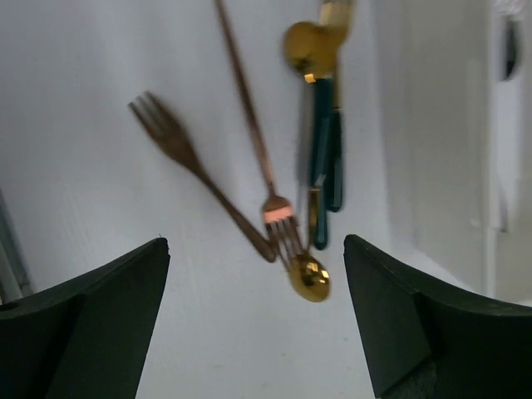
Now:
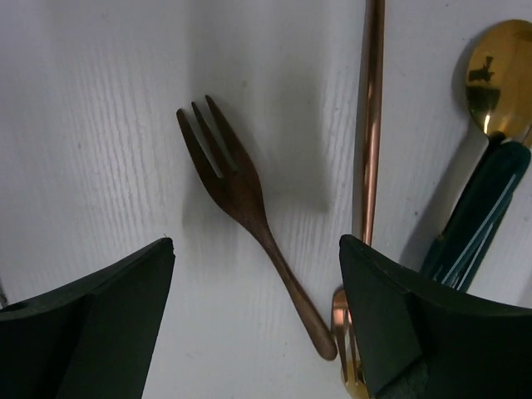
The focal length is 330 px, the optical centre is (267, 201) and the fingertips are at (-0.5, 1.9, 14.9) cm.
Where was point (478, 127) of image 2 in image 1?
[307, 83]
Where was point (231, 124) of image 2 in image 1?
[164, 105]
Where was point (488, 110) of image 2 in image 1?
[306, 72]
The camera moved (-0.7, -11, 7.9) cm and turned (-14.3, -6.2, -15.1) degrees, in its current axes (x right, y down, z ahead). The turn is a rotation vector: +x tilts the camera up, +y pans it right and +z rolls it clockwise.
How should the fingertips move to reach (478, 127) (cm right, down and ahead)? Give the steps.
In image 1: (307, 83)
Lens distortion: small
Without the rotation = (307, 83) rotated by (14.3, 6.2, 15.1) degrees = (398, -2)
Shift in y = -2 - 127 = -129 px
Pixels from centre = -2 - 201 = -203 px
Depth = (focal length * move down - pixels from centre * move ahead) / shift = (330 * (-11) - (-203) * 7.9) / (-129) = (-3630 - (-1603.7)) / (-129) = -2026.3 / (-129) = 15.7 cm
Right of the camera ≈ 10.2 cm
Down from the camera ≈ -3.6 cm
From the fingertips = (right, down, depth) - fingertips = (10.2, -3.6, 15.7) - (-0.5, 1.9, 14.9) = (10.7, -5.5, 0.8) cm
Between the fingers? no
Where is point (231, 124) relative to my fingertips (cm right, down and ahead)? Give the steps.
In image 1: (164, 105)
Lens distortion: small
Without the rotation = (164, 105) rotated by (14.3, 6.2, 15.1) degrees = (234, -11)
Shift in y = -11 - 124 = -135 px
Pixels from centre = -11 - 201 = -212 px
Depth = (focal length * move down - pixels from centre * move ahead) / shift = (330 * (-11) - (-212) * 7.9) / (-135) = (-3630 - (-1674.8)) / (-135) = -1955.2 / (-135) = 14.5 cm
Right of the camera = (x - centre x) * depth / focal length = (231 - 267) * 14.5 / 330 = -1.6 cm
Down from the camera = (y - centre y) * depth / focal length = (124 - 201) * 14.5 / 330 = -3.4 cm
From the fingertips = (right, down, depth) - fingertips = (-1.6, -3.4, 14.5) - (-0.5, 1.9, 14.9) = (-1.1, -5.3, -0.4) cm
Between the fingers? no
